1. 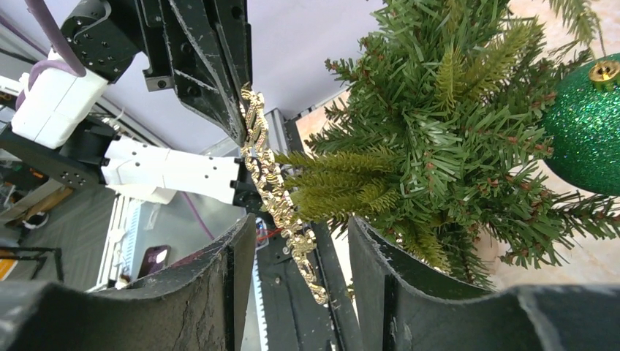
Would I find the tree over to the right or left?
Right

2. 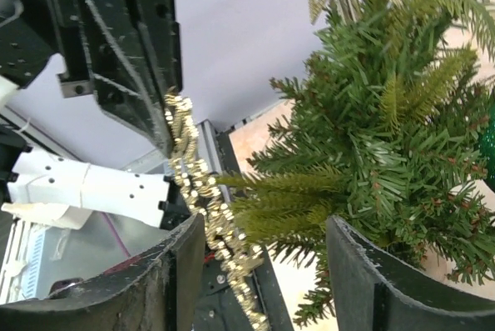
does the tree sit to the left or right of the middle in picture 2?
Right

